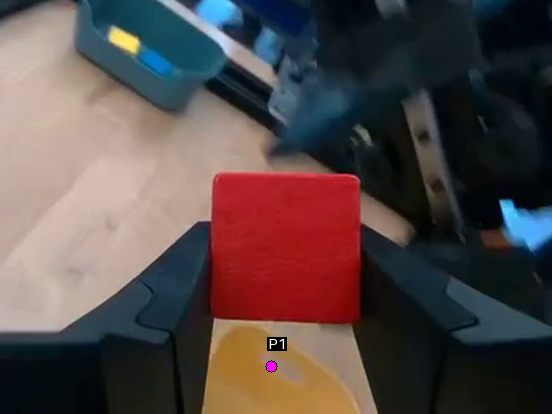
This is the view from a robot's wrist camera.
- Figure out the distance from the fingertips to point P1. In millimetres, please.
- around 197 millimeters
